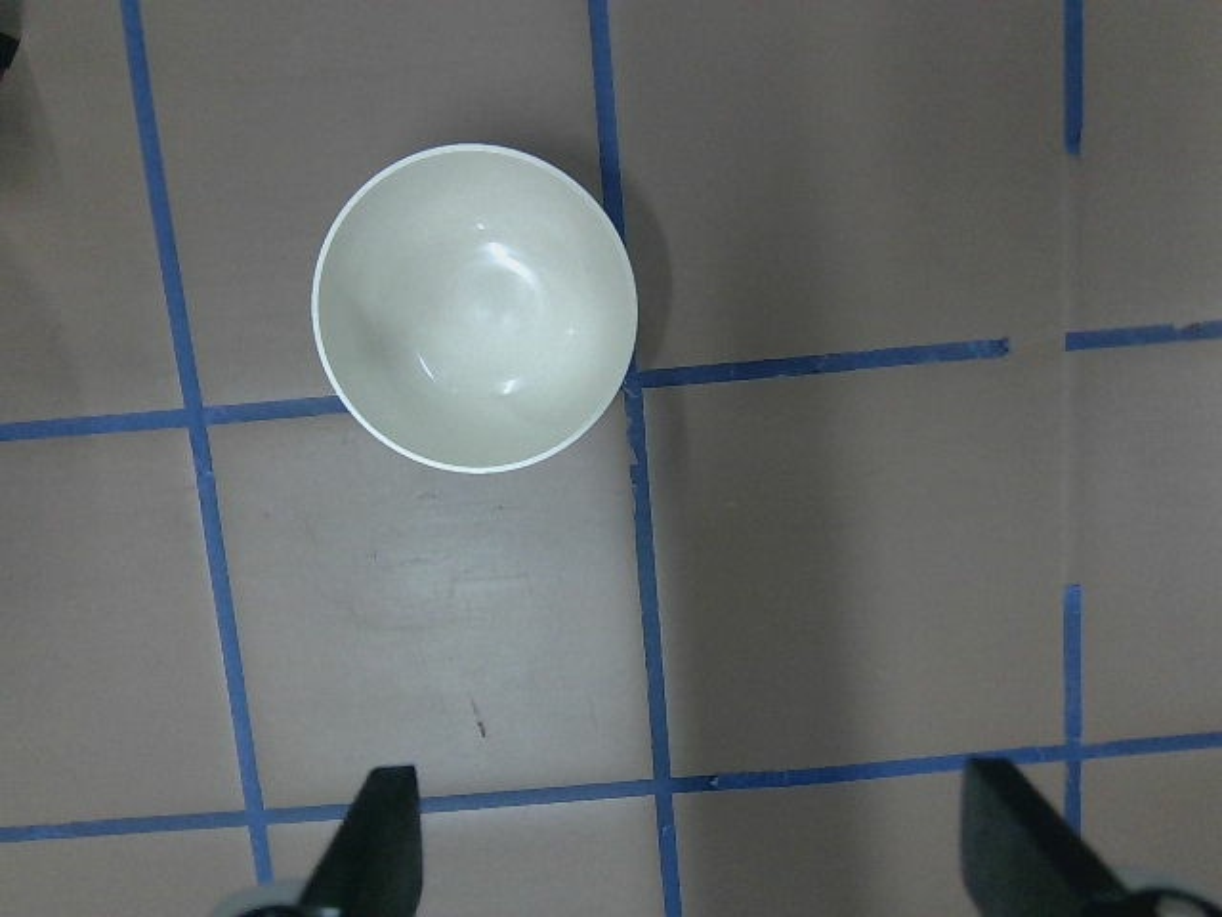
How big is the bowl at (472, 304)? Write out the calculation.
Physical size ≈ 15.1 cm
Edges: (358, 191), (591, 425)
Size in the image = √((591 - 358)² + (425 - 191)²) = 330 px
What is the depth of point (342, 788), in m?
0.519
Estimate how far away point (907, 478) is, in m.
0.491
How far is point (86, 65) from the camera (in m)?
0.455
